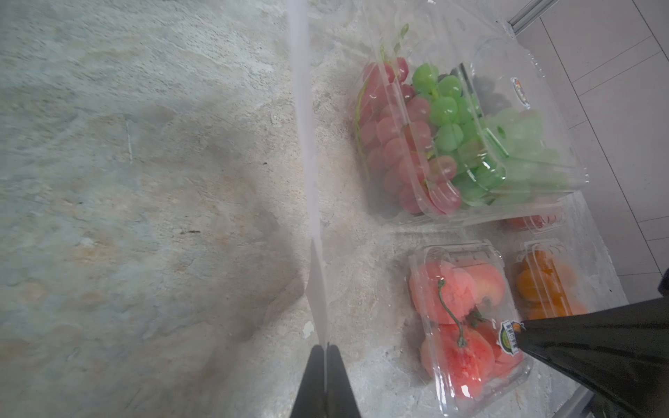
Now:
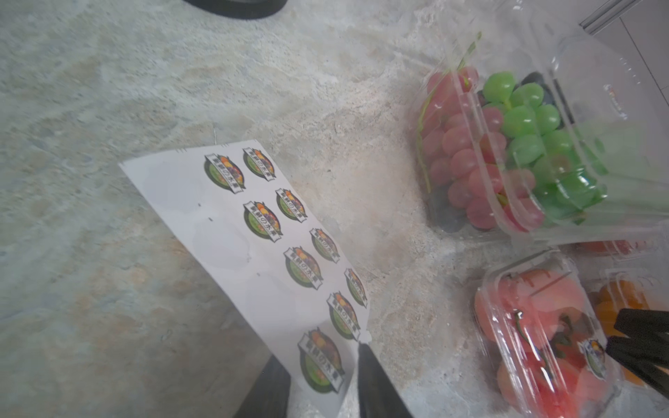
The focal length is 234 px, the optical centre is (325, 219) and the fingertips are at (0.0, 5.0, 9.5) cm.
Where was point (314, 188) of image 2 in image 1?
[248, 182]
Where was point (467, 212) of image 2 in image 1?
[399, 199]
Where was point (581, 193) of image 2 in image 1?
[486, 176]
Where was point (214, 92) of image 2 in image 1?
[125, 80]
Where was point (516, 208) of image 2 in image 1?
[436, 193]
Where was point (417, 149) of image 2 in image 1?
[357, 139]
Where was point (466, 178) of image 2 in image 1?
[397, 166]
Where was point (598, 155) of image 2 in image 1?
[499, 141]
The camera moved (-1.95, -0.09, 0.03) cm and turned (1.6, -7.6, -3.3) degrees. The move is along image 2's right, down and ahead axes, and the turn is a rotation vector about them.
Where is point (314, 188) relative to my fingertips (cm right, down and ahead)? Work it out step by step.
In image 1: (248, 182)
Lens distortion: small
Without the rotation = (248, 182) rotated by (-1.6, 7.6, 3.3) degrees = (283, 186)
Parallax in x = 283 − 314 = -31 px
Pixels from centre = 283 − 325 = -42 px
Depth = (focal length × move right − pixels from centre × move ahead) ÷ parallax = (234 × (-1.95) − (-42) × 0.03) ÷ (-31) = (-456.3 − (-1.26)) ÷ (-31) = -455.04 ÷ (-31) = 14.7 cm
Right of the camera = (x − centre x) × depth ÷ focal length = (314 − 325) × 14.7 ÷ 234 = -0.7 cm
Down from the camera = (y − centre y) × depth ÷ focal length = (188 − 219) × 14.7 ÷ 234 = -1.9 cm
Offset = (right, down, depth) − fingertips = (-0.7, -1.9, 14.7) − (0.0, 5.0, 9.5) = (-0.7, -6.9, 5.2) cm
Is that point where the fingertips would close? no
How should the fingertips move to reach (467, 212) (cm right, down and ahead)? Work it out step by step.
In image 1: (399, 199)
Lens distortion: small
Without the rotation = (399, 199) rotated by (-1.6, 7.6, 3.3) degrees = (436, 210)
Parallax in x = 436 − 467 = -31 px
Pixels from centre = 436 − 325 = 111 px
Depth = (focal length × move right − pixels from centre × move ahead) ÷ parallax = (234 × (-1.95) − 111 × 0.03) ÷ (-31) = (-456.3 − 3.33) ÷ (-31) = -459.63 ÷ (-31) = 14.8 cm
Right of the camera = (x − centre x) × depth ÷ focal length = (467 − 325) × 14.8 ÷ 234 = 9.0 cm
Down from the camera = (y − centre y) × depth ÷ focal length = (212 − 219) × 14.8 ÷ 234 = -0.4 cm
Offset = (right, down, depth) − fingertips = (9.0, -0.4, 14.8) − (0.0, 5.0, 9.5) = (9.0, -5.4, 5.3) cm
Is that point where the fingertips would close? no
